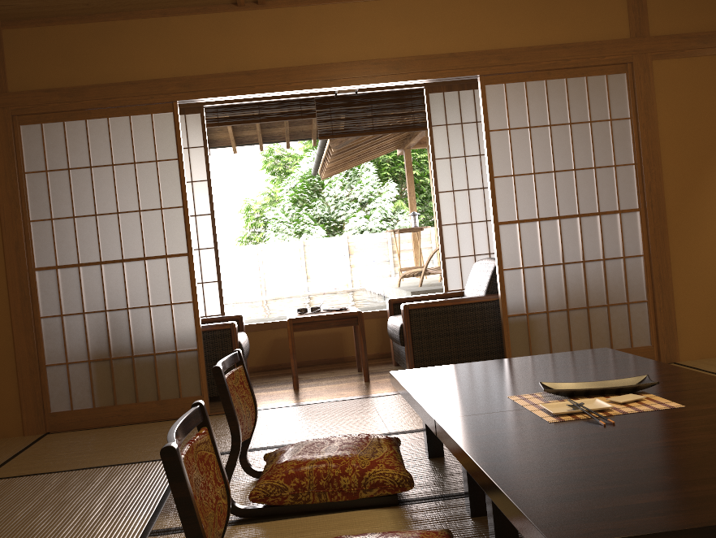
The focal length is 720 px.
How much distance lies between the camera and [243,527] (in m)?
2.44

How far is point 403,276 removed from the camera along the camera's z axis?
834cm

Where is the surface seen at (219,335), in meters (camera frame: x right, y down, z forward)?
(-0.92, 0.44, 4.76)

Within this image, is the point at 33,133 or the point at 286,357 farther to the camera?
the point at 33,133

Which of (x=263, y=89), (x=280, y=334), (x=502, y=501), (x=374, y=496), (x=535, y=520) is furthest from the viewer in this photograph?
(x=280, y=334)

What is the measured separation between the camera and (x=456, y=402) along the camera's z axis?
2.43 m

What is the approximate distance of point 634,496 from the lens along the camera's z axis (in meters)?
1.42

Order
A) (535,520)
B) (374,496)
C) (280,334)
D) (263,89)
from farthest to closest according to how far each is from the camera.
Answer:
(280,334) → (263,89) → (374,496) → (535,520)

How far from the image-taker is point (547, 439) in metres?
1.88

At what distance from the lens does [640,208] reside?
469 centimetres

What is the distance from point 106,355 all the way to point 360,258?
5785 mm

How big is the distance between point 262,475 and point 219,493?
2.77 feet

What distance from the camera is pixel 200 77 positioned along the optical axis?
4374mm

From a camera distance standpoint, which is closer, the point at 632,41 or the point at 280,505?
the point at 280,505

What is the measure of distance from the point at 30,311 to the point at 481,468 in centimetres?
347

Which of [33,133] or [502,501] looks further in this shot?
[33,133]

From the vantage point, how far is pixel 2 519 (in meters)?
2.76

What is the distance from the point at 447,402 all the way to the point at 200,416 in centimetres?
95

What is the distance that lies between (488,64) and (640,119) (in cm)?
104

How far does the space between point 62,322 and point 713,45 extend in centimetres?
445

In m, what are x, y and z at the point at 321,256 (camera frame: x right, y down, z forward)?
(-0.62, -0.21, 12.25)

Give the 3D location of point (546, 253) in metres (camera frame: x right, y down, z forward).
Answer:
(2.08, -0.17, 8.01)

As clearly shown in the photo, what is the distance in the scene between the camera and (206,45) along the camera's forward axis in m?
4.39
